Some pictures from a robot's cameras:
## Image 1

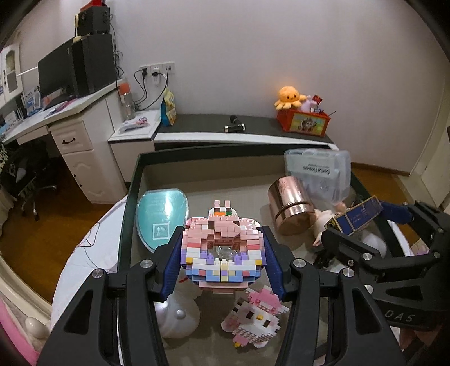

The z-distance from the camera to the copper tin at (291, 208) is 16.6 centimetres.
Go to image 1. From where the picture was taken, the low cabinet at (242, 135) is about 96.6 centimetres away.
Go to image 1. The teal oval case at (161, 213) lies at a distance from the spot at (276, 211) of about 12.0 centimetres.
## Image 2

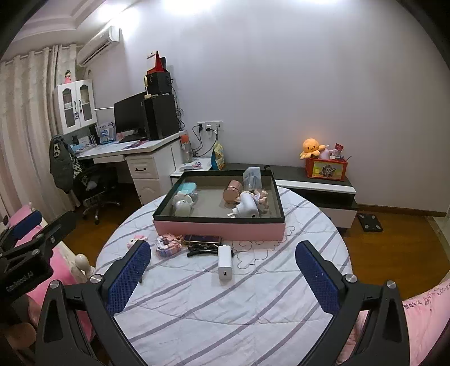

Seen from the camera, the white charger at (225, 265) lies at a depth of 26.4 centimetres.
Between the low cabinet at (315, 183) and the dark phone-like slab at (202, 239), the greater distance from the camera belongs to the low cabinet.
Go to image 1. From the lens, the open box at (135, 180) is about 17.0 centimetres away.
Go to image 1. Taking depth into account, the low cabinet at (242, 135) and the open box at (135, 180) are 87.1 centimetres apart.
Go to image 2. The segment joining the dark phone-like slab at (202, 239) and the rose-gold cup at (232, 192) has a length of 15.6 centimetres.
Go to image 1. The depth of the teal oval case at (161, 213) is 15.8 centimetres.
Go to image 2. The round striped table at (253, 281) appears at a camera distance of 26.6 centimetres.
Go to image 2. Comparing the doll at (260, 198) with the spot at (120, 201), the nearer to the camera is the doll at (260, 198).
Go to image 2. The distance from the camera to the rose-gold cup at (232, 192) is 45.2 centimetres.
